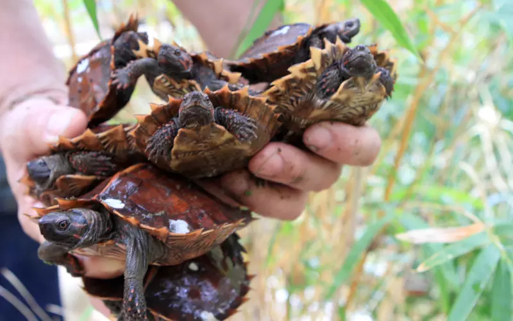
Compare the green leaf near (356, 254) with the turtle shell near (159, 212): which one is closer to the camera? The turtle shell
